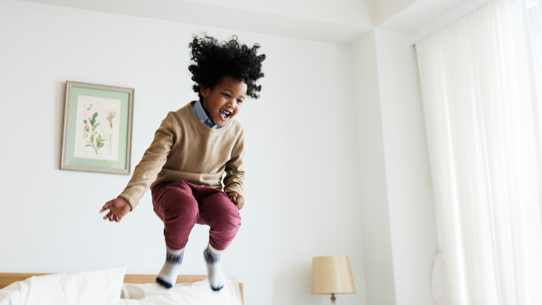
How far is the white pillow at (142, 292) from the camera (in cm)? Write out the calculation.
Opposite edges: (121, 288), (164, 288)
True size ≈ 26.0 cm
Size in pixels = 164 - 121 = 43 px
Focal length ≈ 480 px
Depth = focal length * true size / size in pixels = 480 * 26.0 / 43 = 290.2 cm
